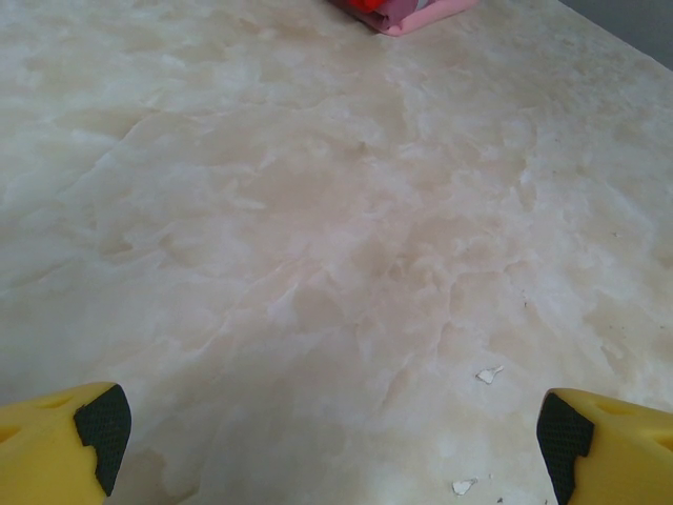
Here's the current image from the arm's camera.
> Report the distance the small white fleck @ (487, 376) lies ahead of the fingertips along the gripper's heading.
0.083 meters
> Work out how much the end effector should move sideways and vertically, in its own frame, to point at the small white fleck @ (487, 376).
right 0.074 meters / down 0.066 meters
